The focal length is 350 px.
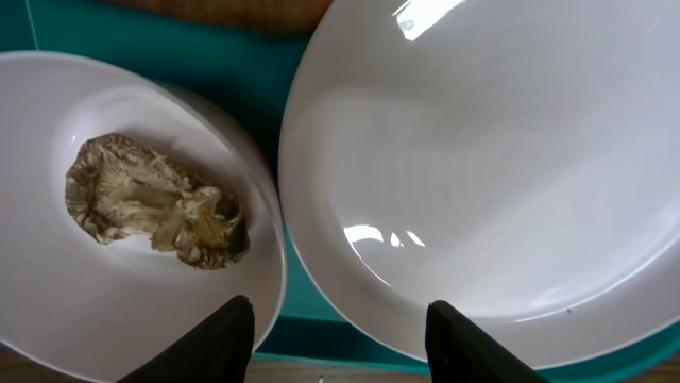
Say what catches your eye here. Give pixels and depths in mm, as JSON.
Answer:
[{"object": "food scrap", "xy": [154, 207], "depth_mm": 133}, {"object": "small dish", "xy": [64, 287], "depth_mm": 148}, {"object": "big plate", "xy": [478, 169], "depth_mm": 142}]

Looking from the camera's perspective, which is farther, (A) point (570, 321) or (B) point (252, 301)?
(A) point (570, 321)

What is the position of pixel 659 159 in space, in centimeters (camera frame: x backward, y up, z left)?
(-13.6, 1.3, -12.6)

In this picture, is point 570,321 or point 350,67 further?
point 570,321

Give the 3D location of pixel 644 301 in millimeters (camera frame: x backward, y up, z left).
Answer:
(-151, -48, -134)

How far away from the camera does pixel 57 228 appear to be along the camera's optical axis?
0.14m

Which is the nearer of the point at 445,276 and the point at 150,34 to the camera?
the point at 150,34

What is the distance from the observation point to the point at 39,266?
0.467ft

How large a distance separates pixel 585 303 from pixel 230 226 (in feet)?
0.55

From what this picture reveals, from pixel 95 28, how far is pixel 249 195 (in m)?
0.08

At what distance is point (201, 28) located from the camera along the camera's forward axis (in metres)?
0.13

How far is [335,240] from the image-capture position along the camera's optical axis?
155mm

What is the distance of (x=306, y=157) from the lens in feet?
0.45

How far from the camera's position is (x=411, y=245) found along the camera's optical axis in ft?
0.51

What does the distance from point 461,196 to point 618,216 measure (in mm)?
68

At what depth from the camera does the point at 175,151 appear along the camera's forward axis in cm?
14.2

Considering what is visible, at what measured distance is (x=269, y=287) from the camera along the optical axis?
0.14m

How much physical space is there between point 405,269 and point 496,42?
0.332 feet
